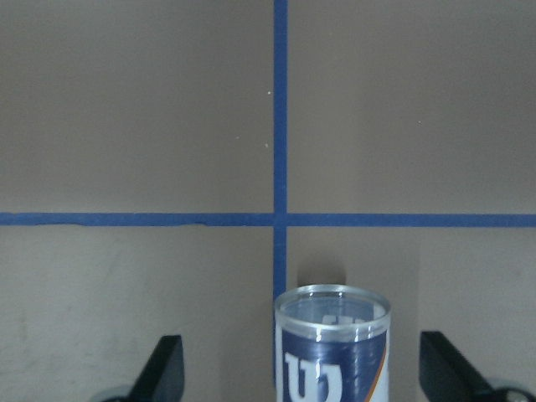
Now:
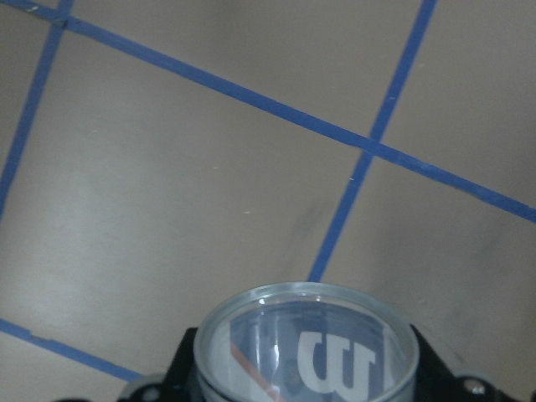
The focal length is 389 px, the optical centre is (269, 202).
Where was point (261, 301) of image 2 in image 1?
out of view
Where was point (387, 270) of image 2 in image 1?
[34, 325]
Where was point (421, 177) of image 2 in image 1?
[23, 226]
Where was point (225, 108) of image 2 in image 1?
out of view
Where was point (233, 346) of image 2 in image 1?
out of view
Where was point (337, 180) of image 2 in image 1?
out of view
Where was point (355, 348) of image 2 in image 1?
out of view
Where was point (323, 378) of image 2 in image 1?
out of view
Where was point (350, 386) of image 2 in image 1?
out of view
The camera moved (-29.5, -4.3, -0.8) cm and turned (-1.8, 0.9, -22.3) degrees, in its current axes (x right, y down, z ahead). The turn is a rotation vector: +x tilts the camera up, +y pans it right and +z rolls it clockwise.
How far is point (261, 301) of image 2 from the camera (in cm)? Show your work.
Same point in image 1: out of view, so can't triangulate
Estimated depth: about 19.4 cm
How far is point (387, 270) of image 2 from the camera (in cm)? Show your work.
Same point in image 1: (34, 325)
Lens distortion: small
Without the rotation = (34, 325) rotated by (1.8, -0.9, 22.3) degrees = (0, 214)
Shift in x = 0 - 387 = -387 px
Pixels from centre = 0 - 269 = -269 px
Depth = (focal length * move right - pixels from centre * move ahead) / shift = (389 * (-29.5) - (-269) * (-0.8)) / (-387) = (-11475.5 - 215.2) / (-387) = -11690.7 / (-387) = 30.2 cm
